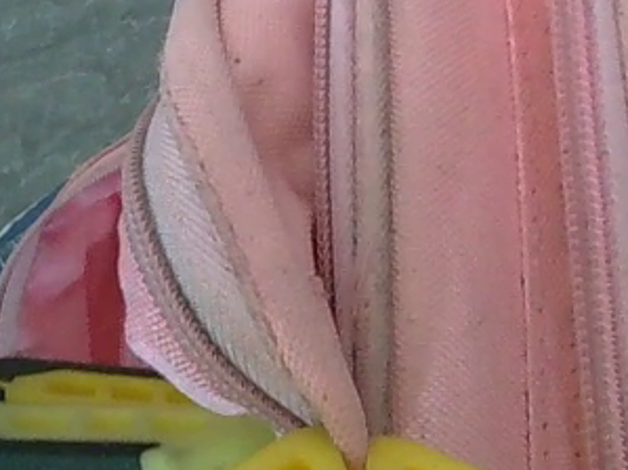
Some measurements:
Estimate how far from the lens the spot at <521, 445> is. Answer in millimetres. Return JSON. -> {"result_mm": 117}
What's the 3D distance the spot at <314, 353> to the spot at <276, 353>? Answer in millimetres. Return JSON. -> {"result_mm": 5}
please estimate depth for the spot at <185, 179>
Answer in millimetres. Return JSON. -> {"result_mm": 108}
Can you estimate how far the spot at <419, 231> is from the spot at <383, 443>? Answer in millimetres. Return JSON. -> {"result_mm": 37}
